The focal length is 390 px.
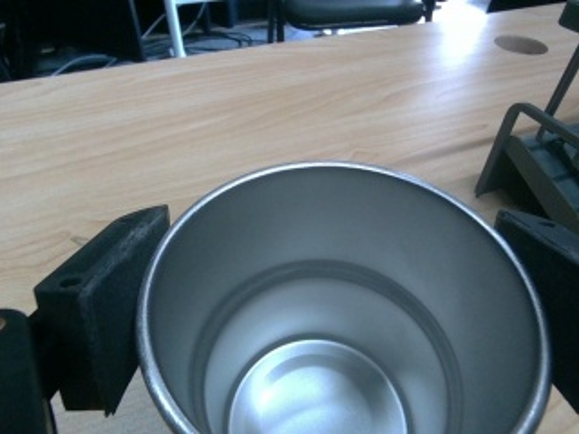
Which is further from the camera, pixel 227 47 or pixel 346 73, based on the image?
pixel 227 47

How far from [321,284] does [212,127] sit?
0.633 ft

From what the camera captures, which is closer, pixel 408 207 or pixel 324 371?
pixel 408 207

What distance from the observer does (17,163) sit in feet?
0.80

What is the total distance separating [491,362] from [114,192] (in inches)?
8.12

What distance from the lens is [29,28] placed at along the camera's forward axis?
1.59 m

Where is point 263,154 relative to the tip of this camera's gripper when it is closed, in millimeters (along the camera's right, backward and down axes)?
(-27, -136, -47)

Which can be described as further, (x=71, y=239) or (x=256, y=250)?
(x=71, y=239)

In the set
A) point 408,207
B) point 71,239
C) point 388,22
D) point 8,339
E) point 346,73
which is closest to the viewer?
point 8,339

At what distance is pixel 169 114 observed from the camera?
28.3 centimetres

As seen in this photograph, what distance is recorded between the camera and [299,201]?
9.6cm

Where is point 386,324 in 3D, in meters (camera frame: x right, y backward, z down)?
(0.026, -0.106, 0.029)

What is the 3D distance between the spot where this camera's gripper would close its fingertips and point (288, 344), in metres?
0.03

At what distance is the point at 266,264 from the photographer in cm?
10.0

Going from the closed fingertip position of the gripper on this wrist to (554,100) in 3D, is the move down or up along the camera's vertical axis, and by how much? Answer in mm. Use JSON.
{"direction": "up", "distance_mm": 58}

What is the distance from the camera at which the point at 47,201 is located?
8.59 inches

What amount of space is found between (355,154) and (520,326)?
0.611 ft

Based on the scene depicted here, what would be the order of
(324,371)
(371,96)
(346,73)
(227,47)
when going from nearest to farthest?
(324,371)
(371,96)
(346,73)
(227,47)

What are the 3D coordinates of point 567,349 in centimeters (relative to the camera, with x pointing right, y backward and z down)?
(5.2, -7.3, 2.5)

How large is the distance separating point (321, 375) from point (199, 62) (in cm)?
31.0

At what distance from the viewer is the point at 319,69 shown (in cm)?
33.8

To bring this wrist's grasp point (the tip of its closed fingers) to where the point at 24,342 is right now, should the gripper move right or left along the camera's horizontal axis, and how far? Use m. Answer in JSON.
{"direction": "left", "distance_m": 0.050}

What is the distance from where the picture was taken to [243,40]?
1.86 meters

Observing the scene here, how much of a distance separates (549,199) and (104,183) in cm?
23.4

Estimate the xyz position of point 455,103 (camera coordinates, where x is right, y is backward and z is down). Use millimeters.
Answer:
(126, -297, -86)

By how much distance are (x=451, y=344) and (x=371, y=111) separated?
0.23 meters

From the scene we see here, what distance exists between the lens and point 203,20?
6.203 feet
